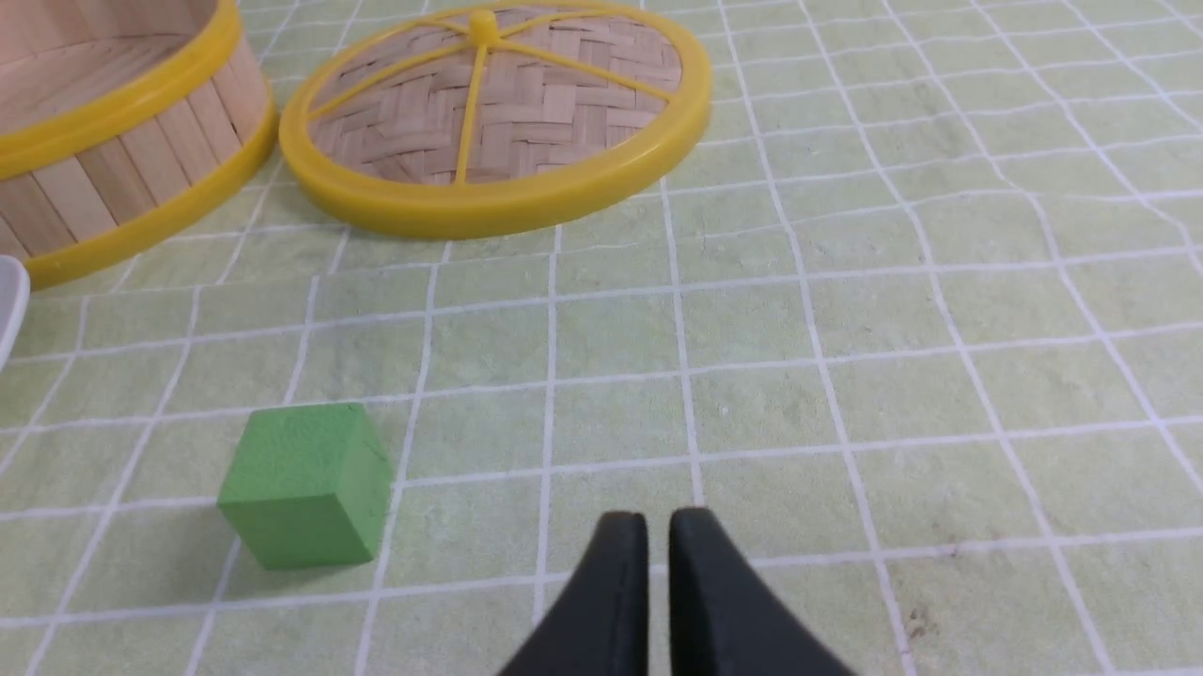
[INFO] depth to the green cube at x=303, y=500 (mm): 240
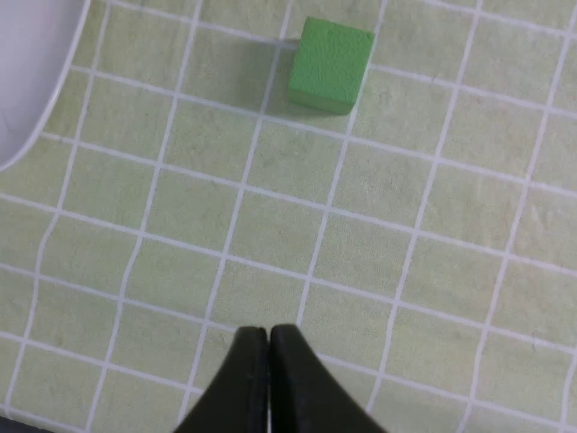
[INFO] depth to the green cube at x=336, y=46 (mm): 267
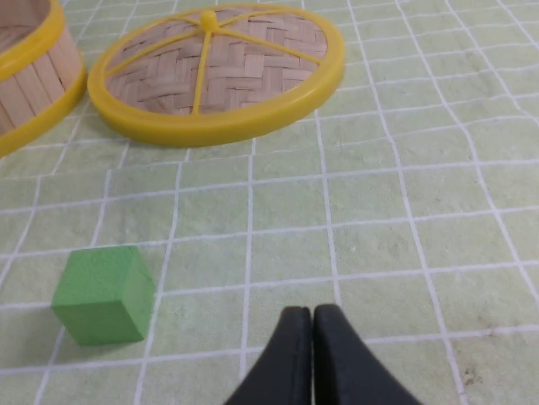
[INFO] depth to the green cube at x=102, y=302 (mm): 239
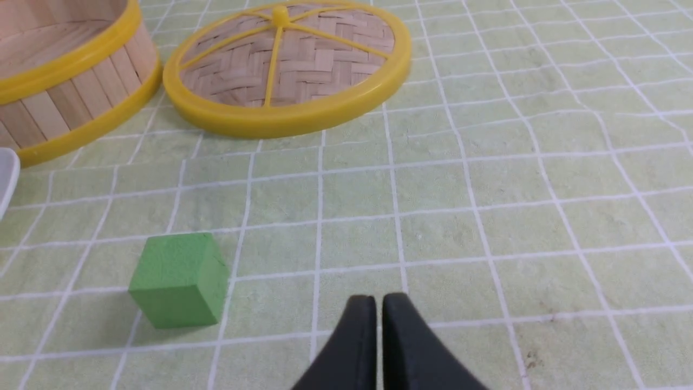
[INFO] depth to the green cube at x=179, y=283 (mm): 240
